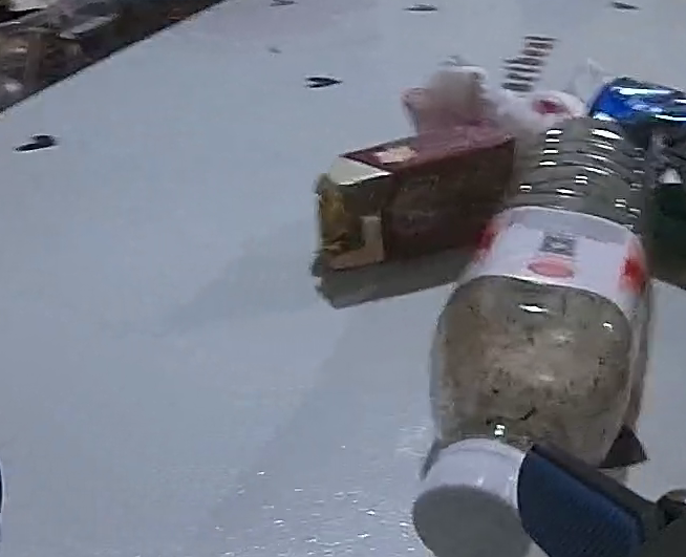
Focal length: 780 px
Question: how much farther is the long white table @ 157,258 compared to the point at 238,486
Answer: 4.8 inches

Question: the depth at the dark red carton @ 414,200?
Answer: 13.3 inches

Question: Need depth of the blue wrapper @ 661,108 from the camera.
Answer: 13.9 inches

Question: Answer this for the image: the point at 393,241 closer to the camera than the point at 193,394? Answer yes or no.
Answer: No

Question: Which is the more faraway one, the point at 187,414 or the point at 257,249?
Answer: The point at 257,249

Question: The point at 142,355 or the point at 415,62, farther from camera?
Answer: The point at 415,62

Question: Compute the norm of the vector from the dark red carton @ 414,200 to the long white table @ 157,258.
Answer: 4.9 inches

